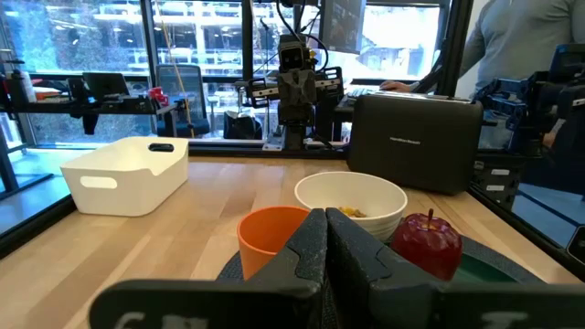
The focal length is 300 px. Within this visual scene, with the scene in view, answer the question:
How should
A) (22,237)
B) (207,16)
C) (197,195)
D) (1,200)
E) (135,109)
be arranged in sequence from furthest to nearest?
(207,16) → (1,200) → (135,109) → (197,195) → (22,237)

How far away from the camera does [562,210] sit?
239.3 cm

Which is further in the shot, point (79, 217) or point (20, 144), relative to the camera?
point (20, 144)

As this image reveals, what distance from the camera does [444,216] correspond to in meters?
0.502

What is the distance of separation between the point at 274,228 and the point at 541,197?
3219 millimetres

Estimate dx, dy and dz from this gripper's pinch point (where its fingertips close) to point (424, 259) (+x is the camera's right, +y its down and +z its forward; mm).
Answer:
(112, 67, 168)

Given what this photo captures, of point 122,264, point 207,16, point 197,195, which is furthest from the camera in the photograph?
point 207,16

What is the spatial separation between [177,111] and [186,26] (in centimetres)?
146.6

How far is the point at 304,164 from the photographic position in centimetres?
73.4

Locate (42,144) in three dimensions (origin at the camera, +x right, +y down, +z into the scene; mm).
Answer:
(-3045, -275, 3526)

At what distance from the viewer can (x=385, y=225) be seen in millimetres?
364

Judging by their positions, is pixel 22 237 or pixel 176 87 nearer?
pixel 22 237

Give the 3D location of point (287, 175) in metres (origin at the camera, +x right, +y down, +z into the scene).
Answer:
(-0.017, 0.018, 0.659)

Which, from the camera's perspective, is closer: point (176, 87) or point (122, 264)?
point (122, 264)

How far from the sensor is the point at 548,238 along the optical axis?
43.6 centimetres

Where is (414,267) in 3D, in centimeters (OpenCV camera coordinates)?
(2.6, 2.2, 6.4)

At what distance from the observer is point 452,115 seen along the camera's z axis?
52.1cm

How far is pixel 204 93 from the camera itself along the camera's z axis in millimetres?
3489

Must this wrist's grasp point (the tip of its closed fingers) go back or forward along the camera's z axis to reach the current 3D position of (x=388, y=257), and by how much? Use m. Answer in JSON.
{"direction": "back", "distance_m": 0.041}

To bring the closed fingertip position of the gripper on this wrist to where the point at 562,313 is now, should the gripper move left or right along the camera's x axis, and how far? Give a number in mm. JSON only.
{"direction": "right", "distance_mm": 22}

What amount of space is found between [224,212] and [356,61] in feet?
11.085

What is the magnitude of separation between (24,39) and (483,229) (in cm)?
444.0

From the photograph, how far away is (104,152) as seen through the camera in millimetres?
545

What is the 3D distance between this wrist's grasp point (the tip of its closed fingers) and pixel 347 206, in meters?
0.382

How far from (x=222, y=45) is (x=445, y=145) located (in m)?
3.330

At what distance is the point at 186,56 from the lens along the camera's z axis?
3.388m

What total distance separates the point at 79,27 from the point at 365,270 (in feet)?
13.822
